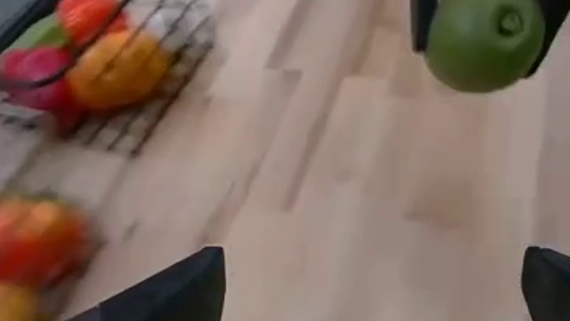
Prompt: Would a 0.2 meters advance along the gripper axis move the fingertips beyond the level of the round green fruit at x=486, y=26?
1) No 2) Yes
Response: 2)

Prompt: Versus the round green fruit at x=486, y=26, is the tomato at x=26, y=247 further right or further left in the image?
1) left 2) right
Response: 1)

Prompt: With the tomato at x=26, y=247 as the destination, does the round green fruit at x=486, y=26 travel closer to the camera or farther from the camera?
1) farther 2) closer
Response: 1)

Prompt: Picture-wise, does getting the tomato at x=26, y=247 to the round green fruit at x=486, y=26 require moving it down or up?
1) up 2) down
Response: 1)

